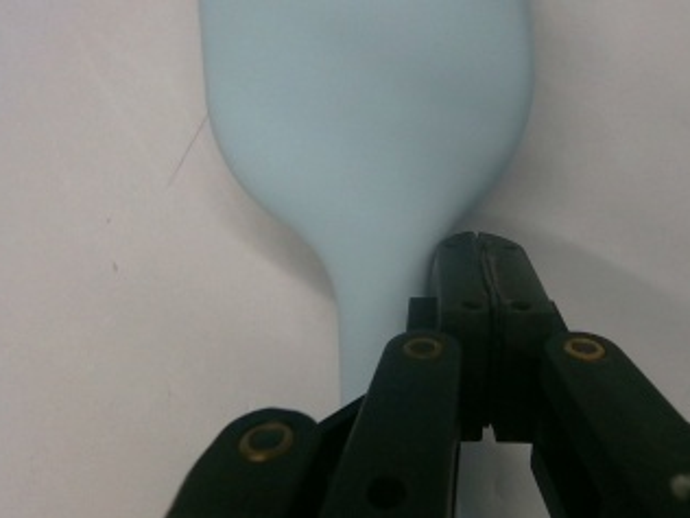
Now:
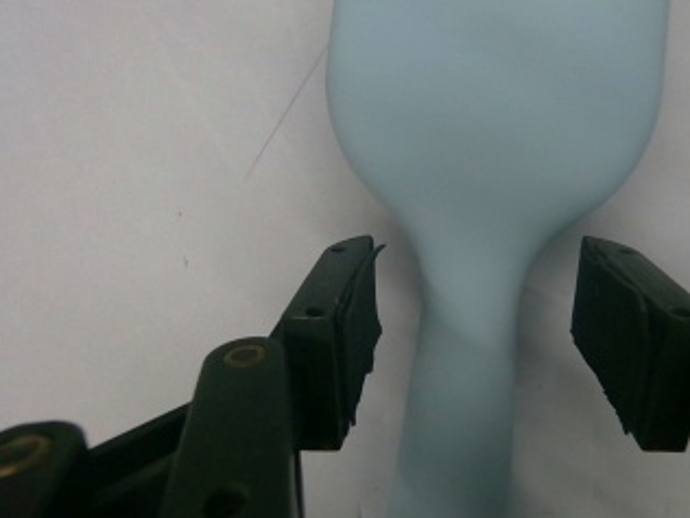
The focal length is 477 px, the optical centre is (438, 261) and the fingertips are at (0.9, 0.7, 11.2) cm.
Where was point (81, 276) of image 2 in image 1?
[21, 280]
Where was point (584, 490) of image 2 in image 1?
[488, 487]
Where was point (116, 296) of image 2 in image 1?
[53, 299]
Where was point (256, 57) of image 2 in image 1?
[177, 64]
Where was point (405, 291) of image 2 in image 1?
[312, 296]
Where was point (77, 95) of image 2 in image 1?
[12, 105]
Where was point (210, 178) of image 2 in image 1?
[136, 184]
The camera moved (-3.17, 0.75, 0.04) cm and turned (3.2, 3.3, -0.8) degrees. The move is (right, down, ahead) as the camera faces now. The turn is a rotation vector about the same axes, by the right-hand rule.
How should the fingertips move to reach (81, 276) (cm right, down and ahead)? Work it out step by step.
In image 1: (21, 280)
Lens distortion: small
Without the rotation = (21, 280) rotated by (-3.2, -3.3, 0.8) degrees = (-32, 302)
Parallax in x = -32 - 81 = -113 px
Pixels from centre = -32 - 438 = -470 px
Depth = (focal length * move right - pixels from centre * move ahead) / parallax = (477 * (-3.17) - (-470) * 0.04) / (-113) = (-1512.09 - (-18.8)) / (-113) = -1493.29 / (-113) = 13.2 cm
Right of the camera = (x - centre x) * depth / focal length = (81 - 438) * 13.2 / 477 = -9.9 cm
Down from the camera = (y - centre y) * depth / focal length = (276 - 261) * 13.2 / 477 = 0.4 cm
Offset = (right, down, depth) - fingertips = (-9.9, 0.4, 13.2) - (0.9, 0.7, 11.2) = (-10.8, -0.3, 2.0) cm
If I closed now, would that point be between the fingertips? no
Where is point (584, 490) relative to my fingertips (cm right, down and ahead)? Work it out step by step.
In image 1: (488, 487)
Lens distortion: small
Without the rotation = (488, 487) rotated by (-3.2, -3.3, 0.8) degrees = (458, 520)
Parallax in x = 458 - 584 = -126 px
Pixels from centre = 458 - 438 = 20 px
Depth = (focal length * move right - pixels from centre * move ahead) / parallax = (477 * (-3.17) - 20 * 0.04) / (-126) = (-1512.09 - 0.8) / (-126) = -1512.89 / (-126) = 12.0 cm
Right of the camera = (x - centre x) * depth / focal length = (584 - 438) * 12.0 / 477 = 3.7 cm
Down from the camera = (y - centre y) * depth / focal length = (490 - 261) * 12.0 / 477 = 5.8 cm
Offset = (right, down, depth) - fingertips = (3.7, 5.8, 12.0) - (0.9, 0.7, 11.2) = (2.8, 5.1, 0.8) cm
If I closed now, would that point be between the fingertips? no
